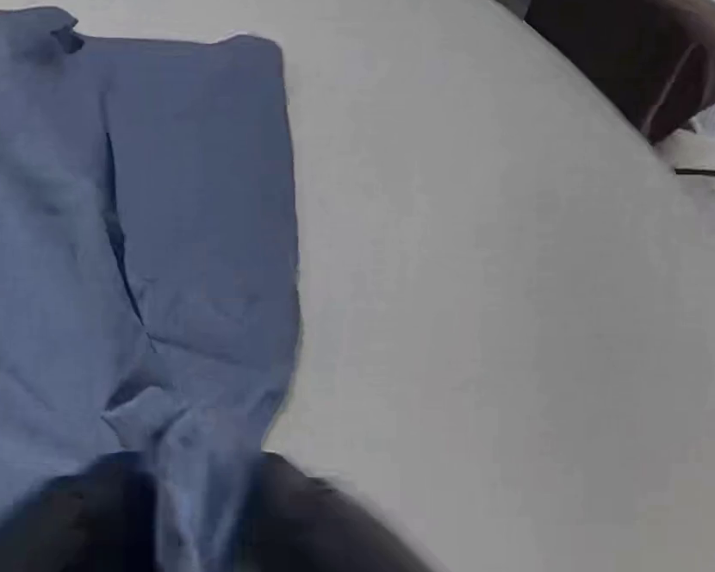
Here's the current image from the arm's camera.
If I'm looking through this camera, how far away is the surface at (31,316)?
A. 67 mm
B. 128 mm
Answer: B.
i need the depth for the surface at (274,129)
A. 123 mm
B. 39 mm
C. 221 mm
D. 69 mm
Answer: C.
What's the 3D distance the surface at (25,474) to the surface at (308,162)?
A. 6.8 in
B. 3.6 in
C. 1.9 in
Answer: A.
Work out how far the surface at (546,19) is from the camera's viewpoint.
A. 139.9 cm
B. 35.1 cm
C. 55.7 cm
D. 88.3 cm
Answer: A.
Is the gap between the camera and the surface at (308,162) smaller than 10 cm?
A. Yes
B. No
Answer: B.
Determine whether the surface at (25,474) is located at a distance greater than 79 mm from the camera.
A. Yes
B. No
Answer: A.
